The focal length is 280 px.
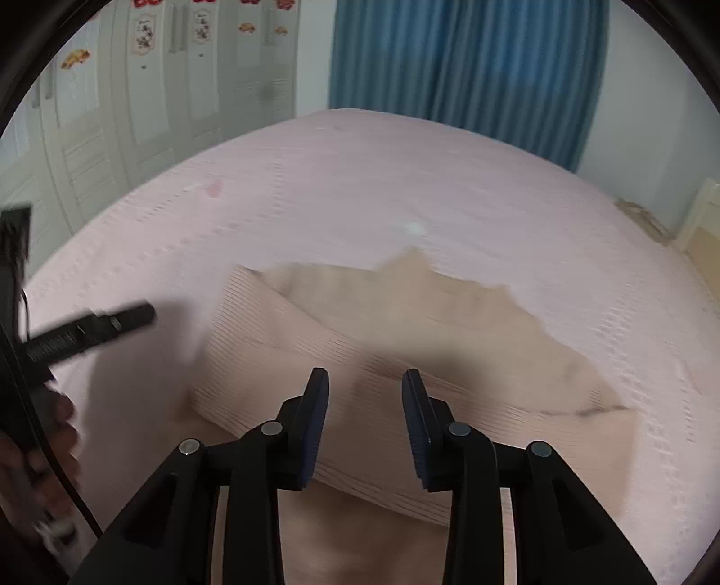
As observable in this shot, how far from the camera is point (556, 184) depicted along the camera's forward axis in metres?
0.691

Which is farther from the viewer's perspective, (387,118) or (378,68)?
(378,68)

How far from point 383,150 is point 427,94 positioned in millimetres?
1375

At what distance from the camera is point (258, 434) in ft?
0.227

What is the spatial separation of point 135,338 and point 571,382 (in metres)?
0.433

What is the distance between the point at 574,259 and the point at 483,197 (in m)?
0.215

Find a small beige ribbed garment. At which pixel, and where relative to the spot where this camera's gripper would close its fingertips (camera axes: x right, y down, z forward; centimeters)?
(405, 342), offset (3.3, -0.6, 9.9)

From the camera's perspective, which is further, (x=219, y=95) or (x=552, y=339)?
(x=219, y=95)

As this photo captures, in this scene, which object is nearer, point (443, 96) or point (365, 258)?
point (365, 258)

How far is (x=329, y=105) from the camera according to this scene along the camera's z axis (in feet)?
5.678

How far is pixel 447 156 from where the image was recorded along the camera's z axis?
653 mm

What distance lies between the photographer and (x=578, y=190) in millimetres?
732

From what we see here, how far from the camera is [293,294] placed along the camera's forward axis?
25.5cm

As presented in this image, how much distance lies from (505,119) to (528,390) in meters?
1.900

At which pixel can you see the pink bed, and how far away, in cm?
(360, 180), 47.0 cm

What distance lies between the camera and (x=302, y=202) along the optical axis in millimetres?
399

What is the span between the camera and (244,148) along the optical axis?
2.051ft

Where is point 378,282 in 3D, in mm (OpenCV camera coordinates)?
(14, -23, 270)

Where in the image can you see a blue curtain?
(473,68)

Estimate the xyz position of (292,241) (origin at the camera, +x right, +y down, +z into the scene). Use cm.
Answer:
(-8.7, -7.9, 32.7)
